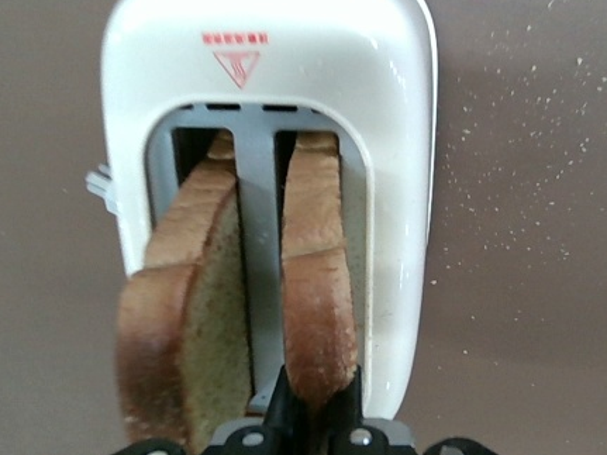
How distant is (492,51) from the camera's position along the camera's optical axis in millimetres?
321

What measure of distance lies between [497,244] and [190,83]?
25.4cm

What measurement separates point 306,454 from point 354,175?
0.101 meters

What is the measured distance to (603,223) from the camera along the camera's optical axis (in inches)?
13.76

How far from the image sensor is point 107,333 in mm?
481

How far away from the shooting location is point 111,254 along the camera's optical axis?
0.446 meters

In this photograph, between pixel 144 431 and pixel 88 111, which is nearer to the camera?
pixel 144 431

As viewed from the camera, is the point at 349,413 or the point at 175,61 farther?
the point at 175,61

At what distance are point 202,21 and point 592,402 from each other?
395 mm

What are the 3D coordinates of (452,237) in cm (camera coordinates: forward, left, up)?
(37.8, -10.5, -0.7)

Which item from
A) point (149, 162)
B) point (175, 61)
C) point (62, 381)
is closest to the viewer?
point (175, 61)

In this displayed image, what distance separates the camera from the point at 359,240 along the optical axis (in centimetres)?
21.4

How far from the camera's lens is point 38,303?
1.589 feet

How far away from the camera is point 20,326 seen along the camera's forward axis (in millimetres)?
500

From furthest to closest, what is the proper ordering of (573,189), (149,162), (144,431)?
(573,189) → (149,162) → (144,431)

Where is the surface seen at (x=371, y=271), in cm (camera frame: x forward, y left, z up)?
(21.7, -2.7, -1.7)

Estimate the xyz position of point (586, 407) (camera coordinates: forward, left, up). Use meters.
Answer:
(0.410, -0.218, -0.139)

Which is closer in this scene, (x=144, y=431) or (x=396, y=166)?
(x=144, y=431)

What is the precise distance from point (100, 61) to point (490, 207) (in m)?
0.286

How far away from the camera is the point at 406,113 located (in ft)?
0.637

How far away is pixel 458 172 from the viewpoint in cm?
35.7

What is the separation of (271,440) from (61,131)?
1.161ft

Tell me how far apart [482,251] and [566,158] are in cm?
8.6
